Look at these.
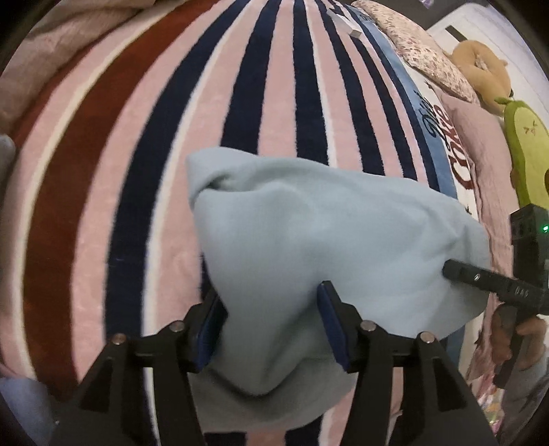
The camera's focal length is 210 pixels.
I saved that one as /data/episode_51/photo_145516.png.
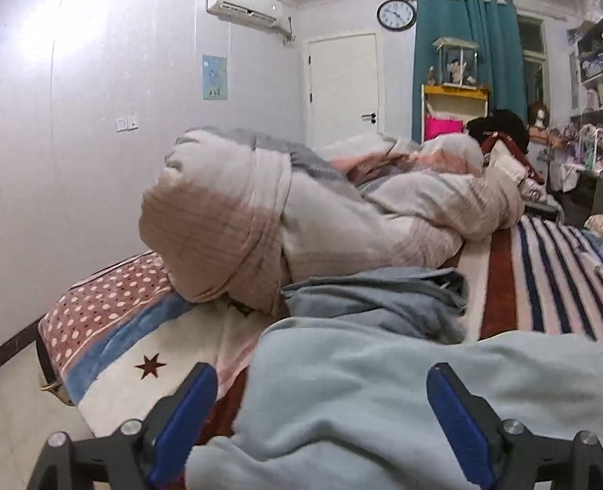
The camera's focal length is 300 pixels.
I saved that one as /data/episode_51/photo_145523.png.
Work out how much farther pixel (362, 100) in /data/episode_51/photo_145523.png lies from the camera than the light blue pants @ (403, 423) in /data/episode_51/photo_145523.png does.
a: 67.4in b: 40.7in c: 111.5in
c
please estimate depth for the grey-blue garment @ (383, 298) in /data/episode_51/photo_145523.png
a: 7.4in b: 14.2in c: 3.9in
b
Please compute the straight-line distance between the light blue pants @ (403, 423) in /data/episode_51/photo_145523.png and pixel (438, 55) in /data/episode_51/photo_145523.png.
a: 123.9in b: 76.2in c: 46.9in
a
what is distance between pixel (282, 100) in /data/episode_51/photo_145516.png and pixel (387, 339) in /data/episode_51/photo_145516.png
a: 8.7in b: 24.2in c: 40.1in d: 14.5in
a
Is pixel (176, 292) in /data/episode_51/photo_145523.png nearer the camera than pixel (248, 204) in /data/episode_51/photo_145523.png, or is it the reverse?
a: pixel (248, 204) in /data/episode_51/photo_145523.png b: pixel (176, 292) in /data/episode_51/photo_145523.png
a
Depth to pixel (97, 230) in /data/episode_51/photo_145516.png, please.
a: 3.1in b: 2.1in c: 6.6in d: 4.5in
d
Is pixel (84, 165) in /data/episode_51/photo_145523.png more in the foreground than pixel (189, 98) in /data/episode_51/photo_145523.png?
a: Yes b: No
a
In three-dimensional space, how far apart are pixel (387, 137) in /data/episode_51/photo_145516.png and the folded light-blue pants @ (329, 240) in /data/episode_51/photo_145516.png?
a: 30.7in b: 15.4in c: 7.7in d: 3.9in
c
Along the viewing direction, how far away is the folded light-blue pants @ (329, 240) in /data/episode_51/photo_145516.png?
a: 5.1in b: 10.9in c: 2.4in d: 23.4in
a
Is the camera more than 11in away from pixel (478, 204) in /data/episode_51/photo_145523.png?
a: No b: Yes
b
